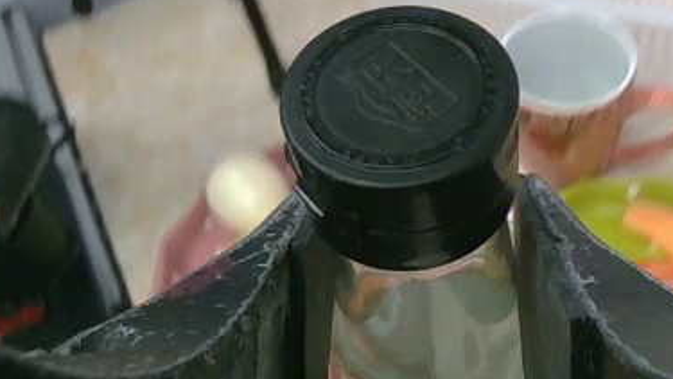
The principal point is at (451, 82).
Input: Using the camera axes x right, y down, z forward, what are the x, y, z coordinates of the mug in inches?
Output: (3.0, -0.8, 19.3)
